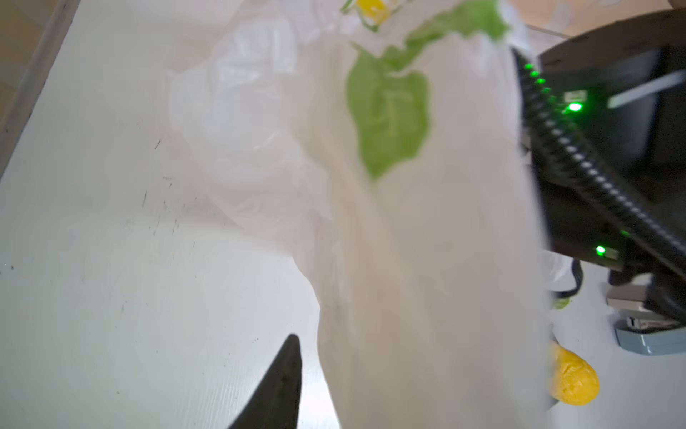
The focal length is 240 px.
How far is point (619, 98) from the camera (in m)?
0.10
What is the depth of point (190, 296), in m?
0.27
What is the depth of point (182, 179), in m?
0.30
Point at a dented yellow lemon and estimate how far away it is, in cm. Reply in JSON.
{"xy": [575, 388], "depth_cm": 26.3}
